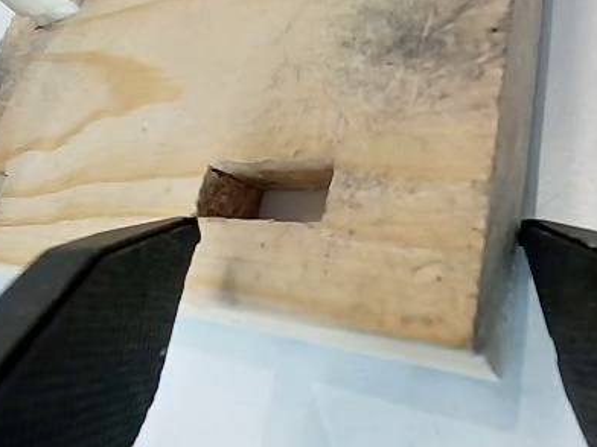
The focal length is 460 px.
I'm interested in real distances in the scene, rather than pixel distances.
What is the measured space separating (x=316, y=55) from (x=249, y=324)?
0.066 metres

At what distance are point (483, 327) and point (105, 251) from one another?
6.3 cm

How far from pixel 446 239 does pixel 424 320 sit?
0.049ft

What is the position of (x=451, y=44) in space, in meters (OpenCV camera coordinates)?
(0.031, -0.036, 0.088)

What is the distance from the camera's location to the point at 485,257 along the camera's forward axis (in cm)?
7.8

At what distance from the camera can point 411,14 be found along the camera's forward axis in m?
0.096

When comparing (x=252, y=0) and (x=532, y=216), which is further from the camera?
(x=252, y=0)

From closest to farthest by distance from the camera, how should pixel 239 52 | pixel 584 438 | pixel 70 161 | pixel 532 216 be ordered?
pixel 584 438
pixel 532 216
pixel 239 52
pixel 70 161

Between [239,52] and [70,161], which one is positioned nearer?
[239,52]

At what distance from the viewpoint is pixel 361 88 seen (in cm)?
9.8

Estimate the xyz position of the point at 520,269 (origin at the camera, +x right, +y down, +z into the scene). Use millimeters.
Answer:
(47, 10, 93)

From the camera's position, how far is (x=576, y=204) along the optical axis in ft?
0.299

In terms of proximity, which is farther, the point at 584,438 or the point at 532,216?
the point at 532,216

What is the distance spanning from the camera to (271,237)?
3.92 inches

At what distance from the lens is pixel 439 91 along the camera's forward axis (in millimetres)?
85

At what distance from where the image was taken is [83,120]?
6.60 inches

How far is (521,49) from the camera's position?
3.69 inches

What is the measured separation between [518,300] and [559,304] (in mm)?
14

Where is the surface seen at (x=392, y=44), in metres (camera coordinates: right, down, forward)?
(0.020, -0.039, 0.096)

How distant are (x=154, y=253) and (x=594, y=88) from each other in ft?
0.319

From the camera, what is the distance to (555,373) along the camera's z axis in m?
0.084

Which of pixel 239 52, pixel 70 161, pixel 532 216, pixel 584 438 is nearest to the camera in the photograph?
pixel 584 438
